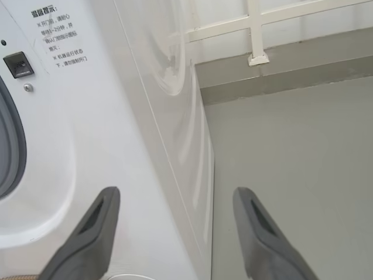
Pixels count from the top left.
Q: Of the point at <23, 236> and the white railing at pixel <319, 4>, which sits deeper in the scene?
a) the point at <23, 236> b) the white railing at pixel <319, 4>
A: b)
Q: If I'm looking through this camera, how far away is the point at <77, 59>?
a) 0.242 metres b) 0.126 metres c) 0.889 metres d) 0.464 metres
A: a)
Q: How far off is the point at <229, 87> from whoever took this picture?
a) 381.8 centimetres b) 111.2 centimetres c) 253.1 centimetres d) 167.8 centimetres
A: b)
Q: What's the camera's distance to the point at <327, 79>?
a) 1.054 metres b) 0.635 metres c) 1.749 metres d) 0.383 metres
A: a)
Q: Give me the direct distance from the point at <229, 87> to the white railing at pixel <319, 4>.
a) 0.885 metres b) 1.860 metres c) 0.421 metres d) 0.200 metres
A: c)
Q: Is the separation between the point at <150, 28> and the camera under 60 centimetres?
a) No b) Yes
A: b)
